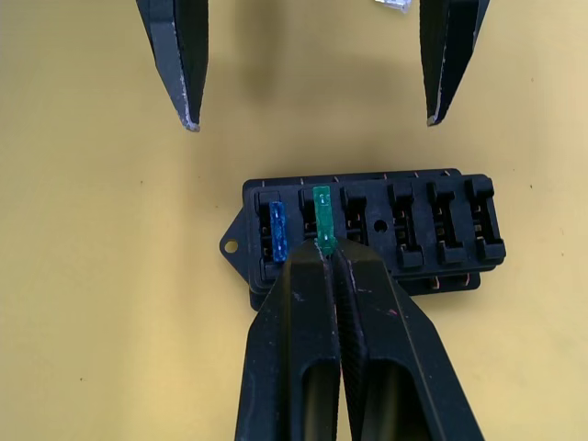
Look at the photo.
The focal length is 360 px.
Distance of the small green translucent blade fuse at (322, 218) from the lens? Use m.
0.106 meters
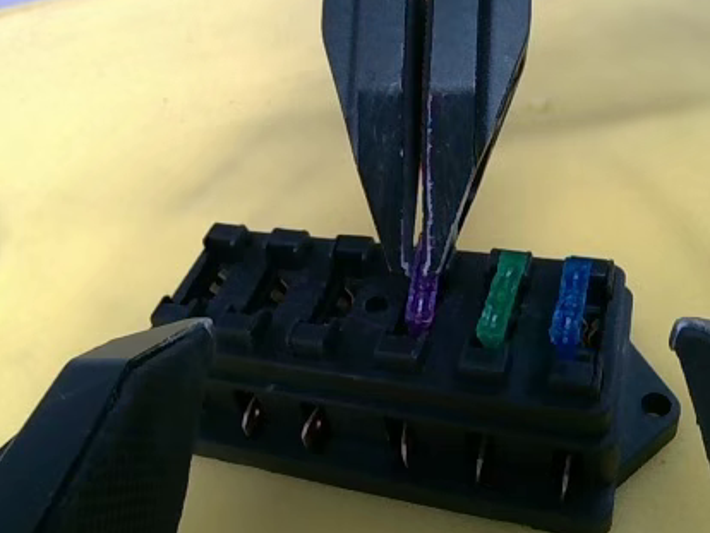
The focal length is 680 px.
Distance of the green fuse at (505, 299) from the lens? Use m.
0.118 meters
